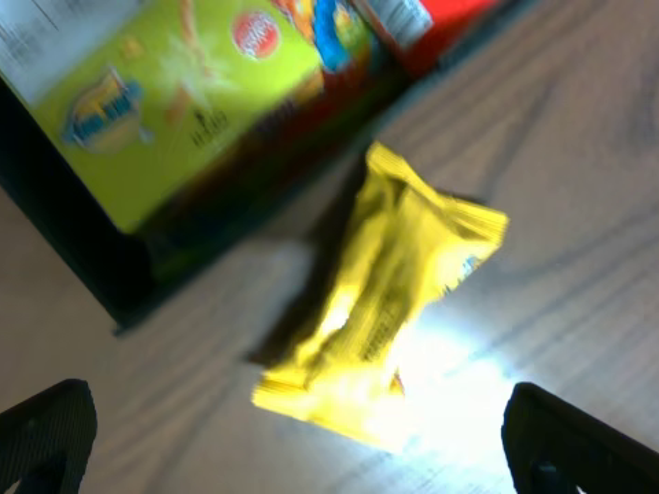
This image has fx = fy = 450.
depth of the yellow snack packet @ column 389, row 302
7 inches from the camera.
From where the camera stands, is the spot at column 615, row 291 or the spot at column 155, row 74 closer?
The spot at column 155, row 74 is in front.
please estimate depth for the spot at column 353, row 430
8 inches or so.
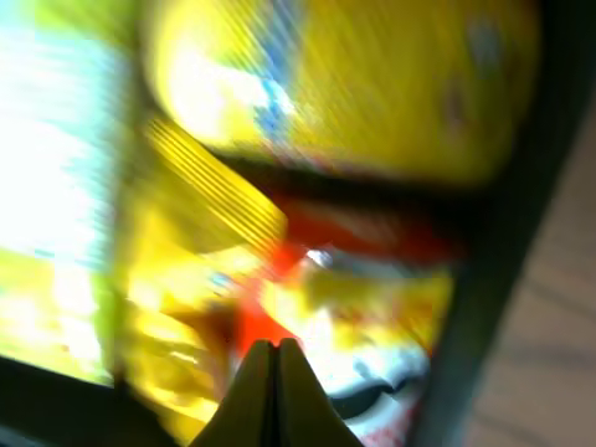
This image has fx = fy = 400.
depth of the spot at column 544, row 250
6 inches from the camera.
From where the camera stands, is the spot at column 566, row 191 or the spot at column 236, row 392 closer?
The spot at column 236, row 392 is in front.
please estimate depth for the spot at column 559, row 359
7 inches or so.
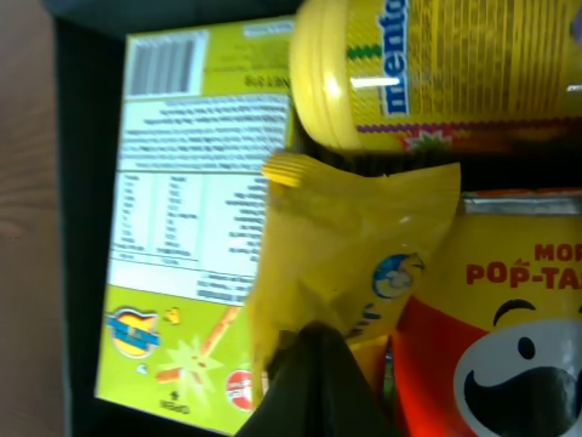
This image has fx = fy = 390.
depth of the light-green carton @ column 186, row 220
5 inches from the camera.
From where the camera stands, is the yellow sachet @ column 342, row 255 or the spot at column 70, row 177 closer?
The yellow sachet @ column 342, row 255 is in front.
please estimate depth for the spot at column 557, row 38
3 inches or so.
